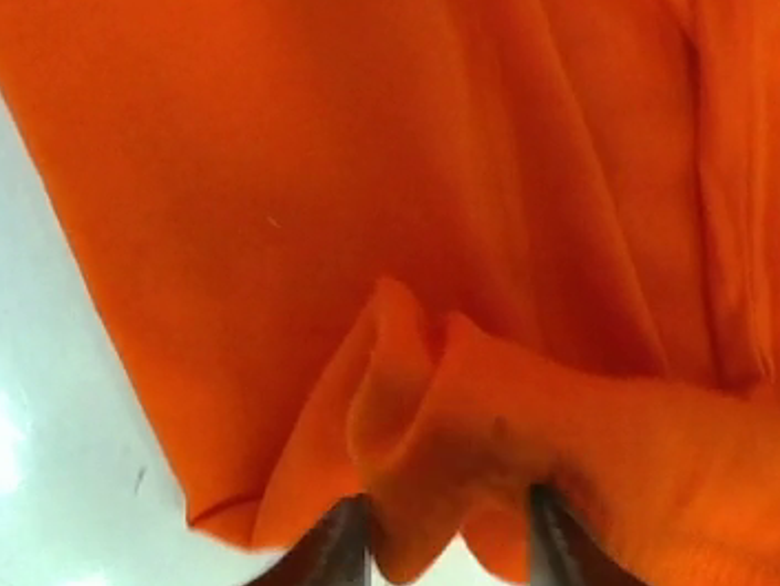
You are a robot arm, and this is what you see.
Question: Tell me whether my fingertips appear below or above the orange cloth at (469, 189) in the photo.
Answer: Below

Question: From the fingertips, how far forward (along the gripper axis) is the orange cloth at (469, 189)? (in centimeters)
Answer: About 6.3 centimeters

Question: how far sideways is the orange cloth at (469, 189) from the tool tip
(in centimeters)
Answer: Right 0.5 centimeters

